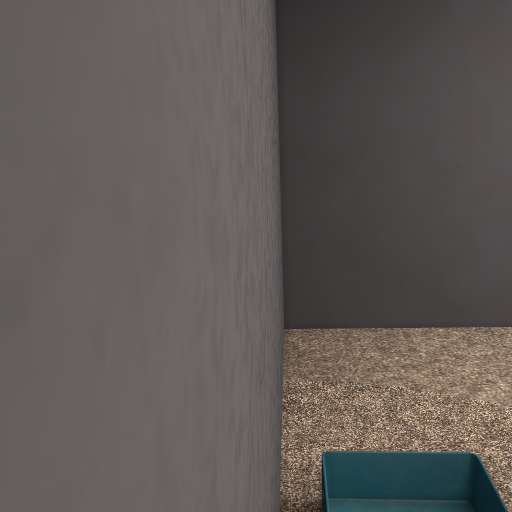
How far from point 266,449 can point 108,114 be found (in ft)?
3.373

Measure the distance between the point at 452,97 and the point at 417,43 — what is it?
1.175ft

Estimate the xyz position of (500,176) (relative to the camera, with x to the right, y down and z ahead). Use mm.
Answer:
(1431, -465, 2863)

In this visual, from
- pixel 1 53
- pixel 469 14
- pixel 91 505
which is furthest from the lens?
pixel 469 14

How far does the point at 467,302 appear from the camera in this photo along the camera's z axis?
310.6cm

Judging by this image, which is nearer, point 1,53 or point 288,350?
point 1,53

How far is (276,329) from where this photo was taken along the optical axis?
184.0 cm

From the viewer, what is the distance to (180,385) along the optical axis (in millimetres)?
286

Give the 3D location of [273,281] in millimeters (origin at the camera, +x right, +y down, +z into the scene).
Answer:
(59, 86, 1652)

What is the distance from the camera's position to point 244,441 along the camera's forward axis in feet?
2.069

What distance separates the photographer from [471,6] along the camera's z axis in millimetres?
2612

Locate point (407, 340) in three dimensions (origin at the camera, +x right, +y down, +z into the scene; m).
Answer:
(0.936, 0.522, 3.020)

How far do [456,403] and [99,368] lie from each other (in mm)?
2533

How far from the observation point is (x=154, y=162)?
24.1 centimetres

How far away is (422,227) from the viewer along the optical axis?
2982 mm

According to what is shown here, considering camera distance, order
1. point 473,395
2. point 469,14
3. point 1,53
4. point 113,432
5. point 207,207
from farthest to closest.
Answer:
1. point 469,14
2. point 473,395
3. point 207,207
4. point 113,432
5. point 1,53

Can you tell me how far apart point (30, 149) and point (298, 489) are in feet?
6.591

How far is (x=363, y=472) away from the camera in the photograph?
5.848ft

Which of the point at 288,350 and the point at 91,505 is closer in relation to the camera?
the point at 91,505

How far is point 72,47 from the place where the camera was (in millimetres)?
152

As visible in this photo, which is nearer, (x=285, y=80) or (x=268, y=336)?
(x=268, y=336)

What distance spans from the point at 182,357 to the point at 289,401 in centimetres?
227.3

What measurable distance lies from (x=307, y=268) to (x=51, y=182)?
2.998 metres
